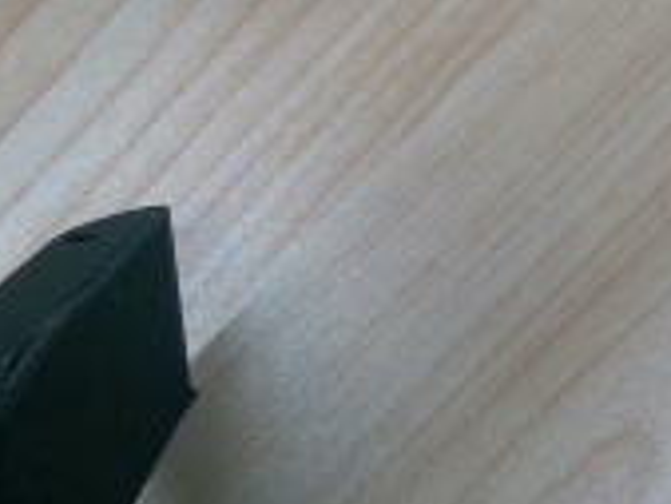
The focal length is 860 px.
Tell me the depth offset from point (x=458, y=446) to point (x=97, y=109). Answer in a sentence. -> Point (x=97, y=109) is farther by 0.027 metres.
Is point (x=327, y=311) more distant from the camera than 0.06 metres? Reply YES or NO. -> YES
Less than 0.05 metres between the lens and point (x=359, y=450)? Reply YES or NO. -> NO
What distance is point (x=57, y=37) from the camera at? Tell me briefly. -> Close to 0.132 metres.
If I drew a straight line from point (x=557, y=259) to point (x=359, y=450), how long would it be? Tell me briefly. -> 0.034 metres
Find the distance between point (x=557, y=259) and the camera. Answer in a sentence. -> That's 0.107 metres.
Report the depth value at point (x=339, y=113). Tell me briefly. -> 0.121 metres from the camera.
